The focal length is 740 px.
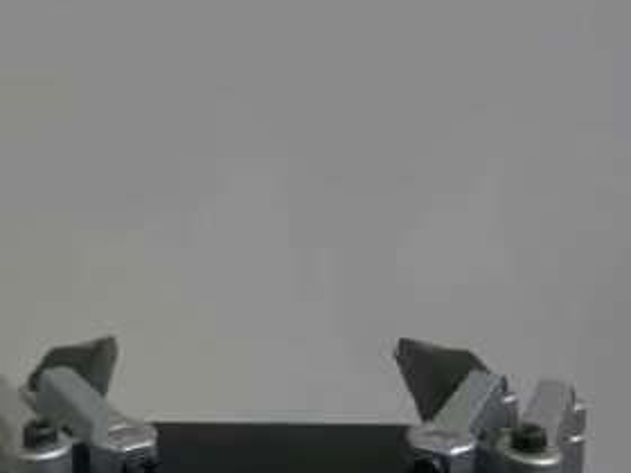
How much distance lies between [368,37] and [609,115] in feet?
0.49

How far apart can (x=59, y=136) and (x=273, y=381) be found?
0.22 m

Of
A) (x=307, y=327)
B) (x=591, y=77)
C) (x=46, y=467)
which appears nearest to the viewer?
(x=46, y=467)

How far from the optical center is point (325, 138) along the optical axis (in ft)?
1.58

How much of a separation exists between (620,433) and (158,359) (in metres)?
0.30

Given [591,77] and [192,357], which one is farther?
[192,357]

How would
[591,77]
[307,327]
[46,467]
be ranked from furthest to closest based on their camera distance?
[307,327] → [591,77] → [46,467]

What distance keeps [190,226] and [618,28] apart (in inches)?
11.44

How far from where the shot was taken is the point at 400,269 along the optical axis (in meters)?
0.49

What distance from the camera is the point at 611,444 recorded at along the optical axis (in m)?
0.49

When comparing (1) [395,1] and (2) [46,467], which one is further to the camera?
(1) [395,1]

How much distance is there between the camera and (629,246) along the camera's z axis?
0.46 metres

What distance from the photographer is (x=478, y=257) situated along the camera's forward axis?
1.567 ft

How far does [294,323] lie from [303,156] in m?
0.11

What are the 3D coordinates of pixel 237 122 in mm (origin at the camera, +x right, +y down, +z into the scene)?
(-53, -76, 486)

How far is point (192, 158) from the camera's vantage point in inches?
19.41

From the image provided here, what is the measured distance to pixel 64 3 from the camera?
0.46 meters

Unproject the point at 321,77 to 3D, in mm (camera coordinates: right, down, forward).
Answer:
(2, -103, 474)

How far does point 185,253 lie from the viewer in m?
0.51

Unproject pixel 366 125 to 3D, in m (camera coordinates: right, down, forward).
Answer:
(0.031, -0.072, 0.475)

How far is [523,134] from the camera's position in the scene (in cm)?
45.9

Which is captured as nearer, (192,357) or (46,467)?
(46,467)

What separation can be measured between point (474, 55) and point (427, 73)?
3.0 cm
